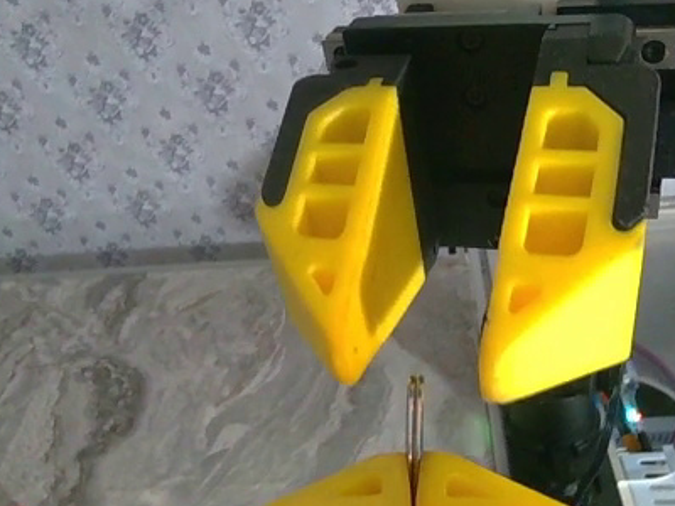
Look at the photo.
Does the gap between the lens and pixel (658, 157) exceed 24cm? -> Nope.
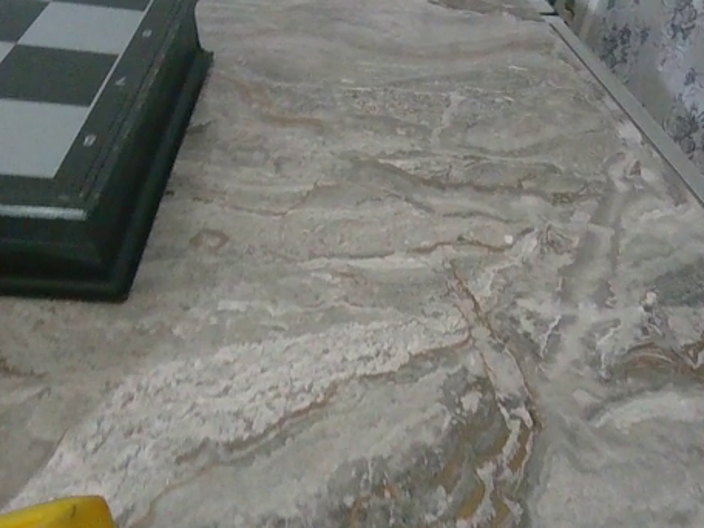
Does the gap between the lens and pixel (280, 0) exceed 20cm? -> Yep.
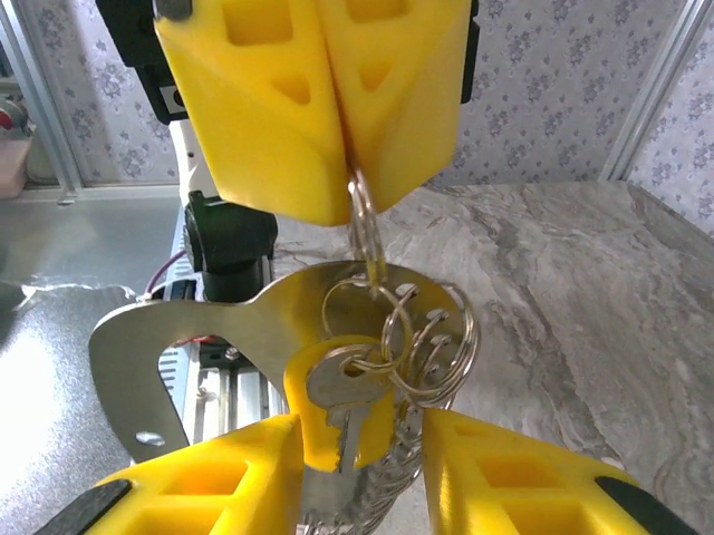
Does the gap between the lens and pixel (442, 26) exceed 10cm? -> Nope.
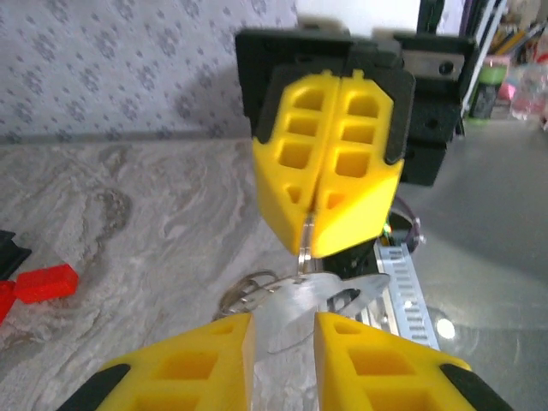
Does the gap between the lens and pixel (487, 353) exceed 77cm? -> Nope.
